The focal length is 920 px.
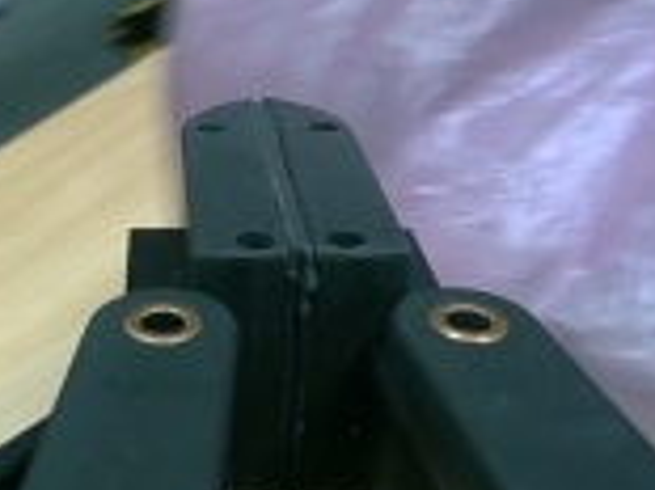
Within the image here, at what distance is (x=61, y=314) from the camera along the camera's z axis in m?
0.37

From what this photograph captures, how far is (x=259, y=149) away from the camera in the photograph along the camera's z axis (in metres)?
0.11

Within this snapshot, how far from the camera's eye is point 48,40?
1714 mm

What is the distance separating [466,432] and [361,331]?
24mm

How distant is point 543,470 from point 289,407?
0.03m

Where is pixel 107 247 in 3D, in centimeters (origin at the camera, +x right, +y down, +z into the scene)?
(-9.8, 0.1, 40.0)

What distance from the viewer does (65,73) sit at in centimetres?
163.4

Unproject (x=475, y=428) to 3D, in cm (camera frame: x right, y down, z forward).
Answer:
(1.0, 1.2, 6.6)

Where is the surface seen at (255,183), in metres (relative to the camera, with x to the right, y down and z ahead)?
(-0.008, -0.007, 0.097)

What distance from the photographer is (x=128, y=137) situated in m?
0.46

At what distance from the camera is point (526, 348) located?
3.01 inches

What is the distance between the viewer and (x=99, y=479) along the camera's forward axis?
0.190 feet

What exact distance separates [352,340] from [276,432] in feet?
0.04

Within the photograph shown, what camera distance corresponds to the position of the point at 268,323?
87 millimetres

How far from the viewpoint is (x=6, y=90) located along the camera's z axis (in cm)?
159.0
